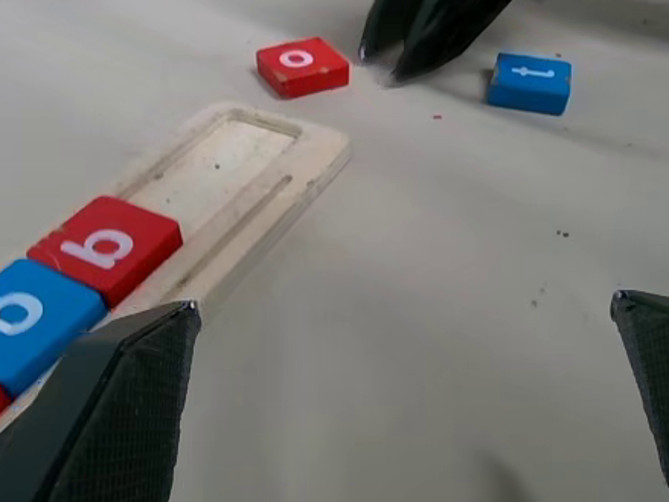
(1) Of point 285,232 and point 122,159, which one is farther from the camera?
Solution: Point 122,159.
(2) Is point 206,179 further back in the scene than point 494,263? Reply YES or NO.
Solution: YES.
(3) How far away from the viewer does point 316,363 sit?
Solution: Approx. 14.6 centimeters.
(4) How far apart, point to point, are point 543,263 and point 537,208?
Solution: Approx. 2.6 centimeters.
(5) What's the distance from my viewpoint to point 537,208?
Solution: Approx. 19.1 centimeters.
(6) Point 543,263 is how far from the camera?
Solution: Approx. 17.2 centimeters.
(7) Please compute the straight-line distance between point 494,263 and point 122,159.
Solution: Approx. 13.0 centimeters.
